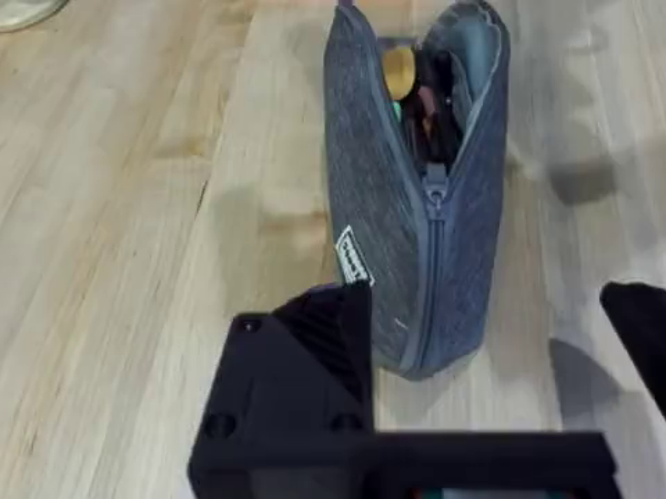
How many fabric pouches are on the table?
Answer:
One
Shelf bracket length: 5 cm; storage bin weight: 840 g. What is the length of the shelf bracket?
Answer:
The shelf bracket is 5 cm long.
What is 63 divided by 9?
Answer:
Seven
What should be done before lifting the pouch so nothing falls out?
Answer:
Zip it closed
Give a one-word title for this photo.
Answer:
Stationery
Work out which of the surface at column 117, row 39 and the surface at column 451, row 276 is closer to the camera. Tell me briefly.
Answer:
Looks like the surface at column 451, row 276.
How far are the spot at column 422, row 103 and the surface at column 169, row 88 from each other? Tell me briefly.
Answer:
Roughly 8.3in in a straight line.
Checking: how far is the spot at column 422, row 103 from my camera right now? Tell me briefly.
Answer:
12.9in or so.
